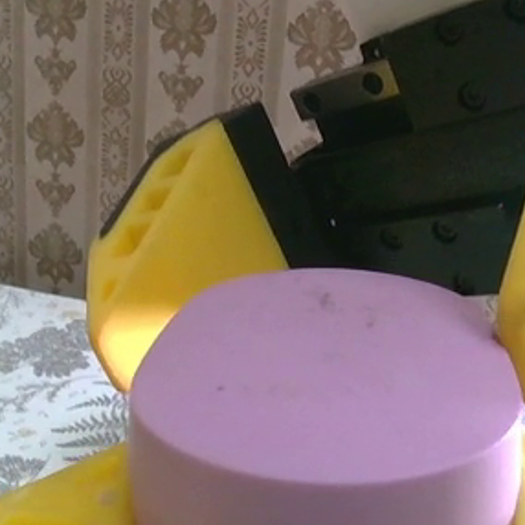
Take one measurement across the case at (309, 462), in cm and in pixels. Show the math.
True span: about 3.9 cm
Endpoints: (129, 462), (520, 462)
Span in pixels = 520 - 129 = 391 px
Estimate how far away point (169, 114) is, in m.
0.739
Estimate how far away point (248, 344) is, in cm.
8.1
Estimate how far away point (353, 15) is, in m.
0.172
